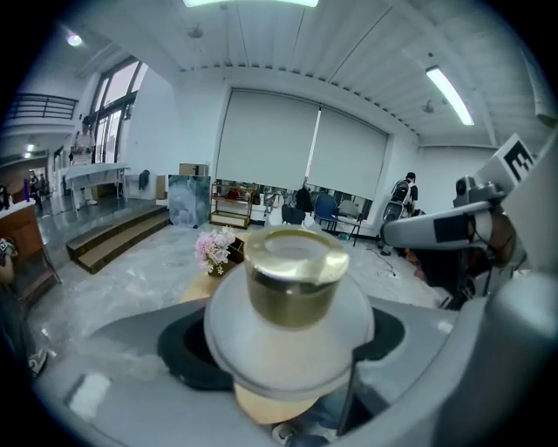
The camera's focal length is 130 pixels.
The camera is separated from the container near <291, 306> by 5.8 centimeters.
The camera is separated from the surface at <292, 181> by 234.2 centimeters.
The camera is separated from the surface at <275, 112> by 189.2 centimeters.
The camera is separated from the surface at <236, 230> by 201.6 centimeters.
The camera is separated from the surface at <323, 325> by 6.2 centimeters.
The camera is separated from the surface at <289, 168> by 226.2 centimeters.
